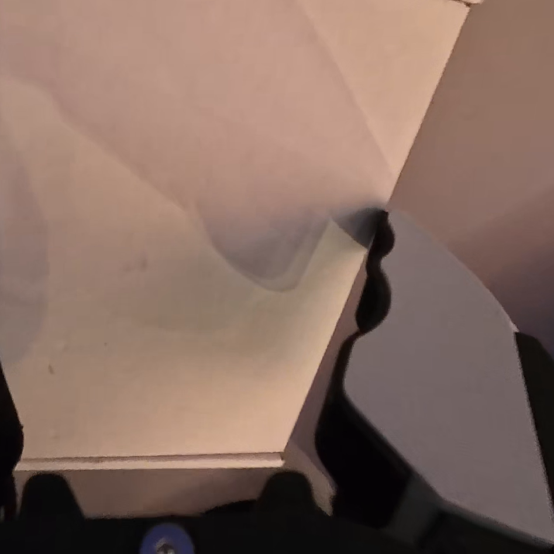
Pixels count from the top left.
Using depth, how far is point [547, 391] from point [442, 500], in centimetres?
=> 2.9 cm
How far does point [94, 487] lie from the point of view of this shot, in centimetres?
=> 25.3 cm
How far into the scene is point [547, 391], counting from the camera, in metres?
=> 0.086 m
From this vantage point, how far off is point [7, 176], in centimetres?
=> 8.9 cm
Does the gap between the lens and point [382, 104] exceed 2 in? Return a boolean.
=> true
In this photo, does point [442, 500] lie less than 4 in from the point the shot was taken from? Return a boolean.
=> true
